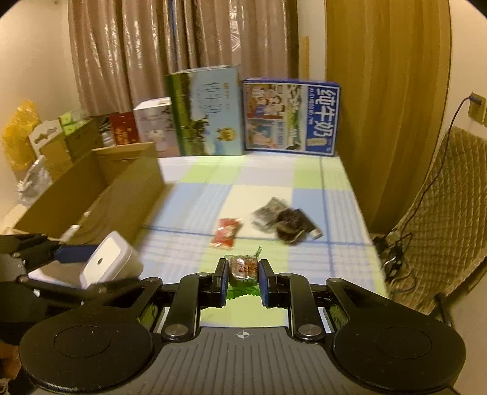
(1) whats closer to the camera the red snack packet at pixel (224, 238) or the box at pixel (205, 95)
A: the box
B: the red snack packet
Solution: B
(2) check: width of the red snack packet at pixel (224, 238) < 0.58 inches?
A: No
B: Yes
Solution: A
